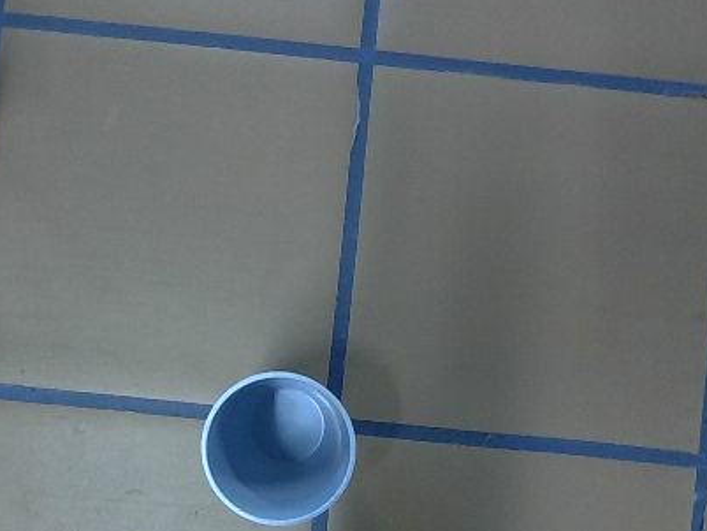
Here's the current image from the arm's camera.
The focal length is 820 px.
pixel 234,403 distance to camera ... 49 cm
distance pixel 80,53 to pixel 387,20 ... 20 cm
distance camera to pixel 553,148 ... 53 cm
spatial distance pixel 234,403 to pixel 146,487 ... 9 cm
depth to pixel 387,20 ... 54 cm
